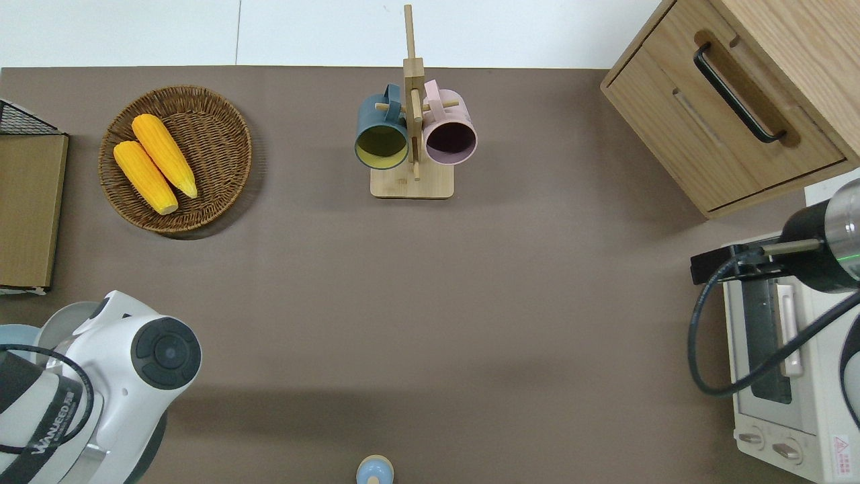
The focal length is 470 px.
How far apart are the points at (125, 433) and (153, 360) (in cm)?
6.5
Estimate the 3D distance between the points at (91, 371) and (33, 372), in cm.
4.7
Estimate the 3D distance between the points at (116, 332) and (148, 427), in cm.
9.3
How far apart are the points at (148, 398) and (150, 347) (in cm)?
4.6
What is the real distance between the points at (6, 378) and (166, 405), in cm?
12.1
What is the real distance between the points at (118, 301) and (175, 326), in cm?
15.4
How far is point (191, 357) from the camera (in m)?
0.45
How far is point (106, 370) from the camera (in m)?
0.42
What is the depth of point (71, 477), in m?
0.39
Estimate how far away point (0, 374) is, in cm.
36.5
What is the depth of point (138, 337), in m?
0.42
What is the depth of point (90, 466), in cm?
39.4
